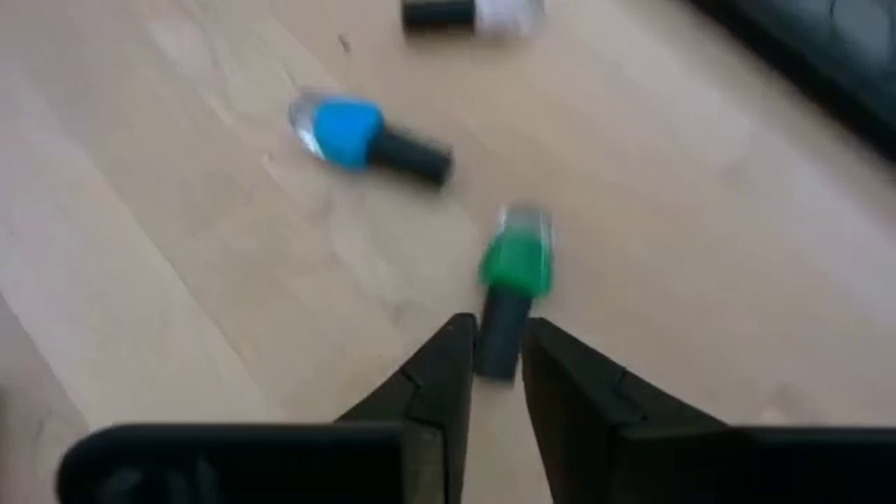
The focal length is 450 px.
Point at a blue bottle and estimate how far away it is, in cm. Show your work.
Pixel: (343, 130)
Endpoints: (364, 170), (375, 105)
Apparent span = sqrt((375 - 364)^2 + (170 - 105)^2) = 66 px
Real span: about 2.5 cm
Depth = focal length * real span / apparent span = 450 * 2.5 / 66 = 17.0 cm
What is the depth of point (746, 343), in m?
0.167
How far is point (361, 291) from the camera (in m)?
0.163
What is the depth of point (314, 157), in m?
0.180
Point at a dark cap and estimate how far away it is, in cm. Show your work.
Pixel: (402, 153)
Endpoints: (369, 141), (450, 166)
Apparent span = sqrt((450 - 369)^2 + (166 - 141)^2) = 85 px
Real span: about 3.1 cm
Depth = focal length * real span / apparent span = 450 * 3.1 / 85 = 16.4 cm
